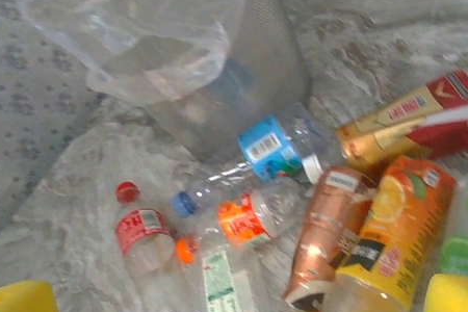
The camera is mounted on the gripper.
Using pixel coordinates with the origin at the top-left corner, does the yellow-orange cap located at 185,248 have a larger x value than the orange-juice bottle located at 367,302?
no
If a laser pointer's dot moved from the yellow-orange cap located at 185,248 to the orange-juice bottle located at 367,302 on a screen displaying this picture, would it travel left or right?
right
